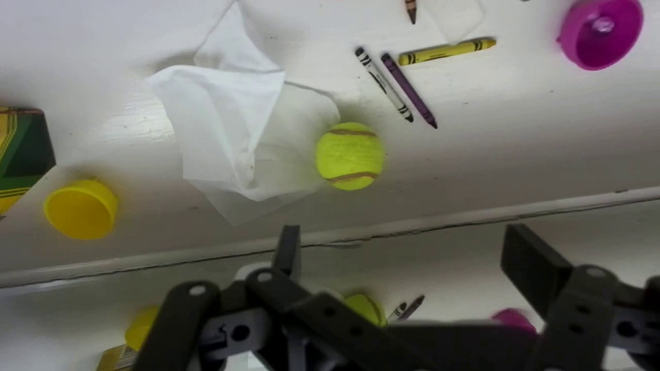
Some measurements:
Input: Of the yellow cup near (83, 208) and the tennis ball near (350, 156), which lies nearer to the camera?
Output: the tennis ball
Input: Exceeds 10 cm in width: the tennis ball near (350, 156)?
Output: no
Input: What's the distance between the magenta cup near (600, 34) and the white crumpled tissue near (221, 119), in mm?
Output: 342 mm
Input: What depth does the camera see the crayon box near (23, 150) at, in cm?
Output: 31.7 cm
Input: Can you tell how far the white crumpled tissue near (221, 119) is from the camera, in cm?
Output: 35.9 cm
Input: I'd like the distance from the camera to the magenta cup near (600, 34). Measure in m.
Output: 0.322 m
